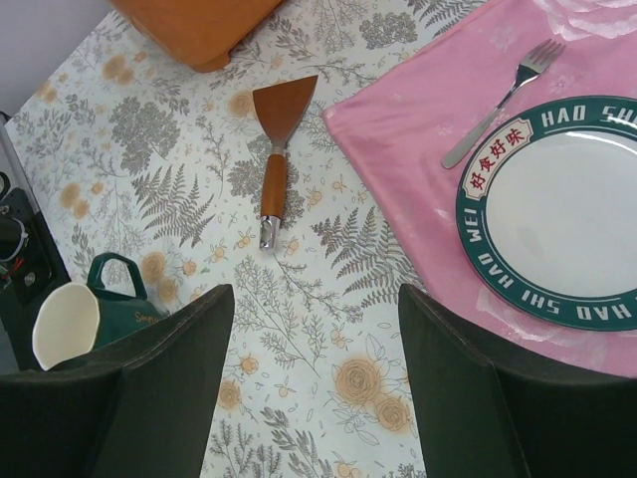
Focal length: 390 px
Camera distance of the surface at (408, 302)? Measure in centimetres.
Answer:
approx. 13.4 cm
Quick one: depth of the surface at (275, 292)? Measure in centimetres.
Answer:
approx. 41.7 cm
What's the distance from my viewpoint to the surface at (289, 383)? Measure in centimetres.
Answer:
approx. 38.6 cm
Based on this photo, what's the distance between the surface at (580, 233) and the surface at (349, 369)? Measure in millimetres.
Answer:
approx. 233 mm
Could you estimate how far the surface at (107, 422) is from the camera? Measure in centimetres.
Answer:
approx. 6.2 cm
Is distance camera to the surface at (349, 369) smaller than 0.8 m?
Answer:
yes
